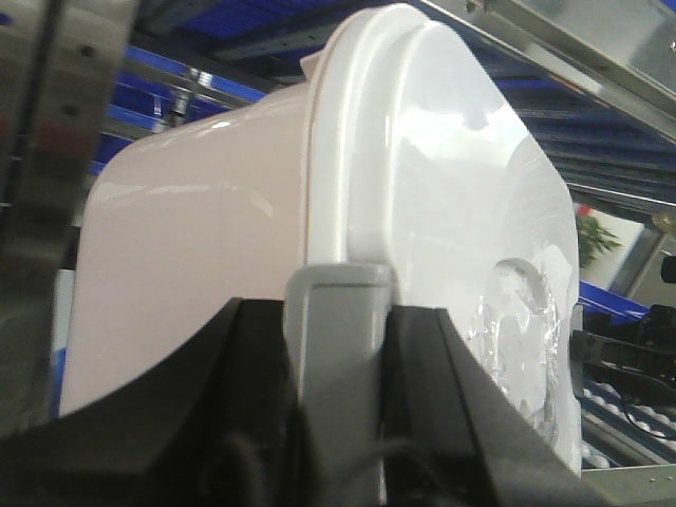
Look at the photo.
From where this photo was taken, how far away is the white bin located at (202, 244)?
0.161 metres.
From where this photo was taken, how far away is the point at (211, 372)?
0.081 metres.
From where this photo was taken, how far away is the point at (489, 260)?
0.187 metres.
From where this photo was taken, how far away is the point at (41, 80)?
0.378 metres.
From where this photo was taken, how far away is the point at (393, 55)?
0.134 metres.
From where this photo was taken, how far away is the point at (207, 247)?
0.159 metres.
